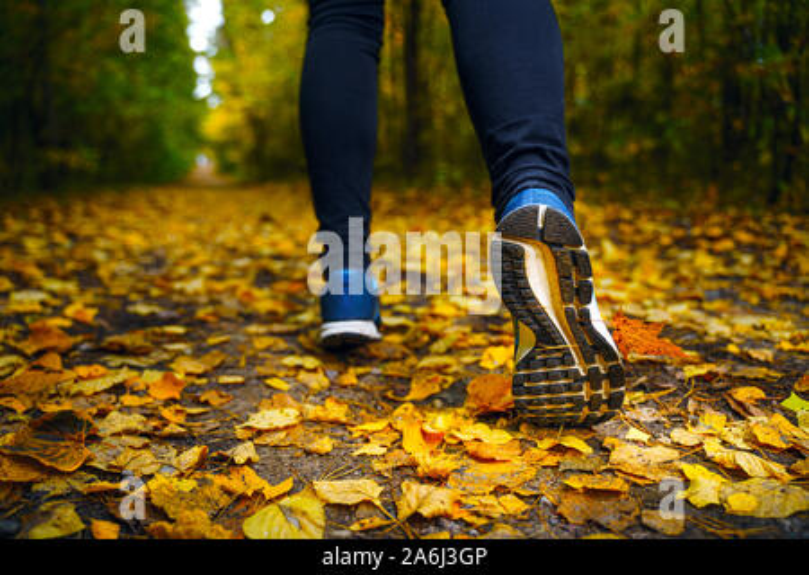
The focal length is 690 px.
Relative to the camera, the orange leaf at (642,338) sits at a depth of 706 mm.
Relative to the camera, pixel (533,135) sits at a depth of 688 mm.
Relative to the camera, the blue sneaker at (554,317) sits at a depth of 654 mm.
